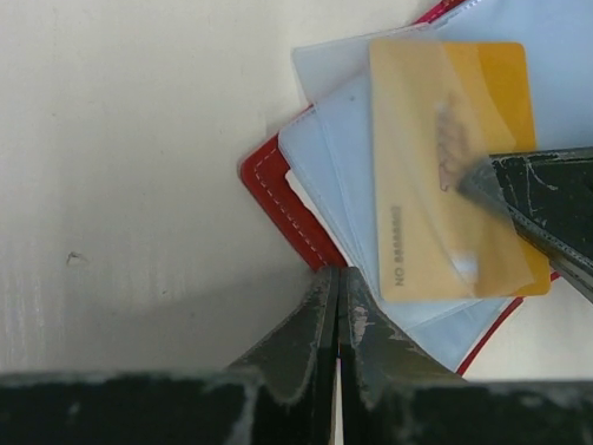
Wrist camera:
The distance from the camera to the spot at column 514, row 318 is 19.0 cm.
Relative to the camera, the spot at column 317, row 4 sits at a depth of 15.6 cm.
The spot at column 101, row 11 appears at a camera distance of 12.6 cm.
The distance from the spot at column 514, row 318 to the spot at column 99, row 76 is 16.3 cm.
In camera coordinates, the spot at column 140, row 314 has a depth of 12.5 cm.
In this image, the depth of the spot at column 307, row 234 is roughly 14.6 cm.
